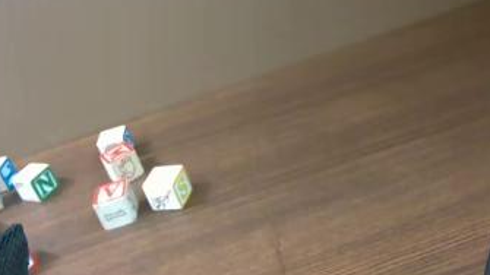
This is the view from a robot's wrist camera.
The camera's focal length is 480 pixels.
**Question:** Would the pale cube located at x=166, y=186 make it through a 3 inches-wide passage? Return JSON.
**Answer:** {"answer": true}

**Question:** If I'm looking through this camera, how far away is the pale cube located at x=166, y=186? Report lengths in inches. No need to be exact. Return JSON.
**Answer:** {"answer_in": 17}

